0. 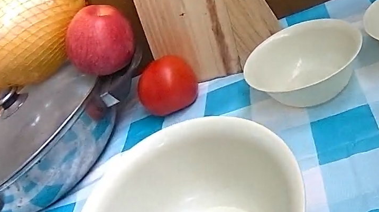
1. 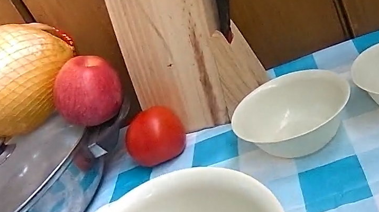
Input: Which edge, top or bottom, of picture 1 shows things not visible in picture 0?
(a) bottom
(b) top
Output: b
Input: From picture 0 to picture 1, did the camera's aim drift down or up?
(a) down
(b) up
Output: b
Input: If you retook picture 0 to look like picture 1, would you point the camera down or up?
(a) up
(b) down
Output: a
